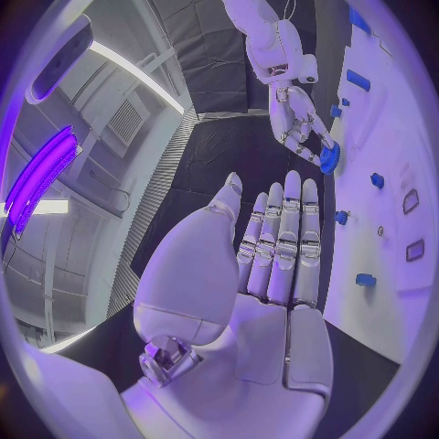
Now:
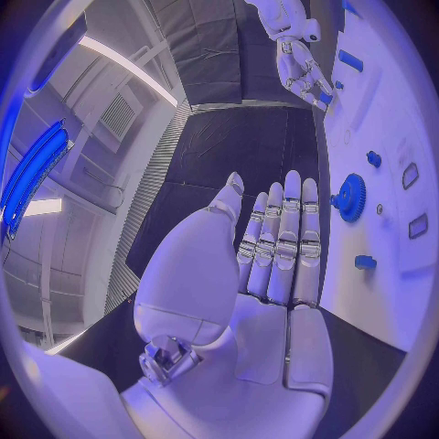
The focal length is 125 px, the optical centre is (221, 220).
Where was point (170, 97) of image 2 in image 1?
[177, 104]
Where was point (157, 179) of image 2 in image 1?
[164, 185]
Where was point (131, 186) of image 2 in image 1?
[137, 190]
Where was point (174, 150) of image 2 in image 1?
[180, 157]
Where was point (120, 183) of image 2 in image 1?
[126, 187]
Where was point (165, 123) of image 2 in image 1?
[171, 129]
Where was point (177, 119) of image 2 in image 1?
[184, 126]
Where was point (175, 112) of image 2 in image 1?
[181, 120]
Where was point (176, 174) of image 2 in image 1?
[182, 181]
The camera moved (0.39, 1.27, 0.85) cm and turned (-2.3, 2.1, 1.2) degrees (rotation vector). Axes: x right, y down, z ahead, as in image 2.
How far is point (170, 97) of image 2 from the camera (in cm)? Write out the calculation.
Same point in image 1: (177, 104)
Lens distortion: too large to triangulate
Estimated depth ~ 133.5 cm
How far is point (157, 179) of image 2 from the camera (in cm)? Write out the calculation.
Same point in image 1: (164, 185)
Lens distortion: too large to triangulate
Estimated depth ~ 122.8 cm
